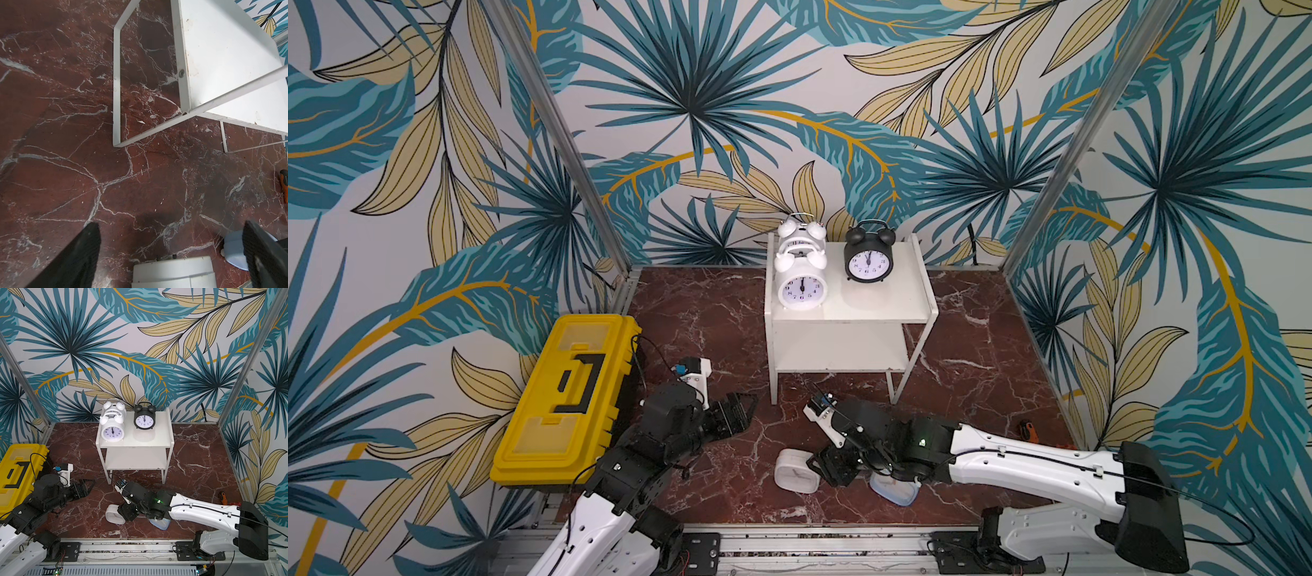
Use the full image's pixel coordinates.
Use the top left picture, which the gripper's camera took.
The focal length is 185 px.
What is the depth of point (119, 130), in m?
0.288
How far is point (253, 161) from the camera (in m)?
0.539
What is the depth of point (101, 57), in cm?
30.3
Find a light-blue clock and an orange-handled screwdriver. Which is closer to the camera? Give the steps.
Light-blue clock: pixel (233, 248), depth ~ 33.9 cm
Orange-handled screwdriver: pixel (286, 186), depth ~ 59.5 cm
Comparison: 33.9 < 59.5
Answer: light-blue clock
